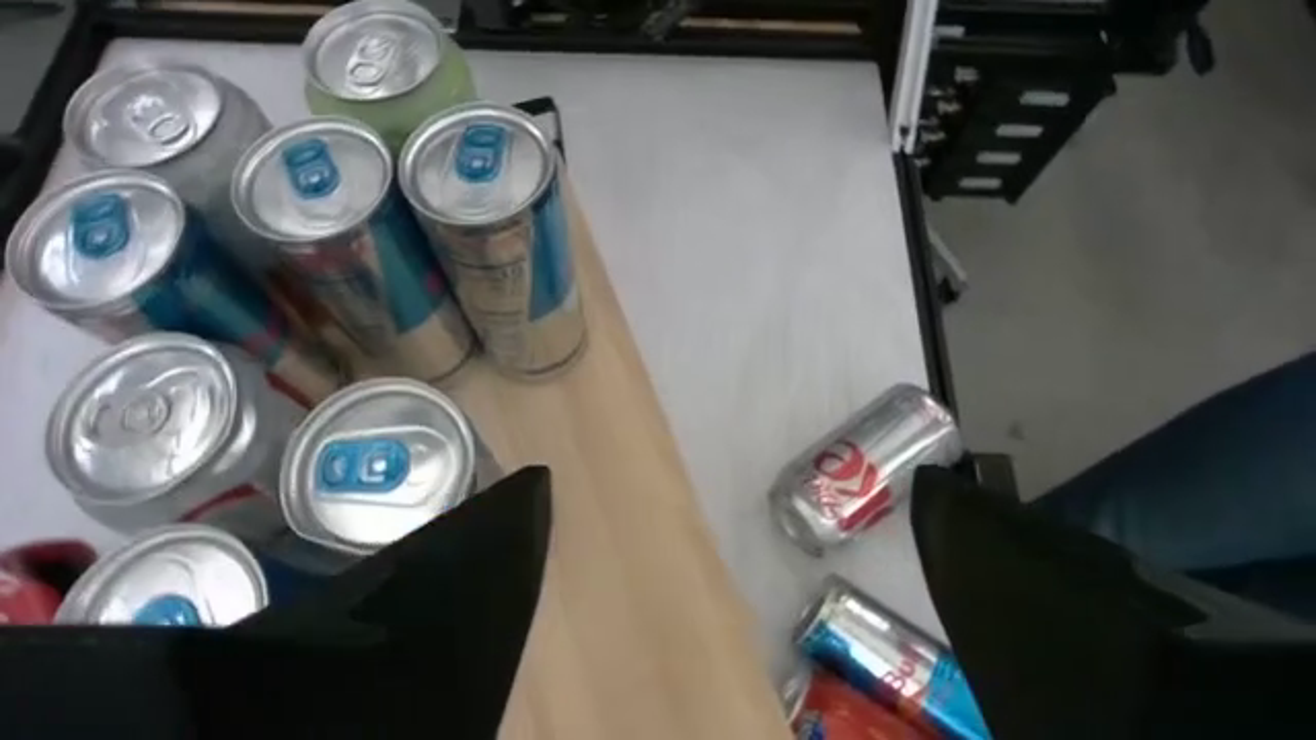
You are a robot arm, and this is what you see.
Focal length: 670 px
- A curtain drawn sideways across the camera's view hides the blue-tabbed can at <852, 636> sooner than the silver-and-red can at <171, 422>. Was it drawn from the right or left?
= right
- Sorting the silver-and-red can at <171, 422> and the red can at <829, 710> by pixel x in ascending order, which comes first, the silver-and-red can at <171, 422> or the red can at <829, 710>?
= the silver-and-red can
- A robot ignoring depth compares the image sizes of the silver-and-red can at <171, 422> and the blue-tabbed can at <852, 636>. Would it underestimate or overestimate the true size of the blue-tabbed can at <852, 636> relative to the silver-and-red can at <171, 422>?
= underestimate
